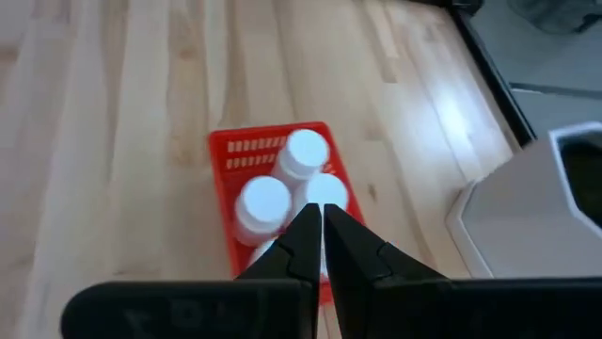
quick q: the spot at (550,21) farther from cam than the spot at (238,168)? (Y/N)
Y
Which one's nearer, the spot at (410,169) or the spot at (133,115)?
The spot at (133,115)
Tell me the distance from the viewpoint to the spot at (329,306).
27.4cm
